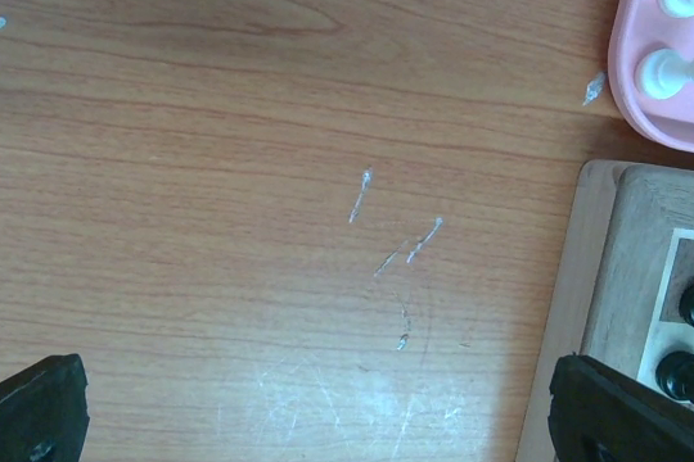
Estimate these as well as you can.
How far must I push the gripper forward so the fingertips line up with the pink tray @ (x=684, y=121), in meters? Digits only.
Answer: 0.113
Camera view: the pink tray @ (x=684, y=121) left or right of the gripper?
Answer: right
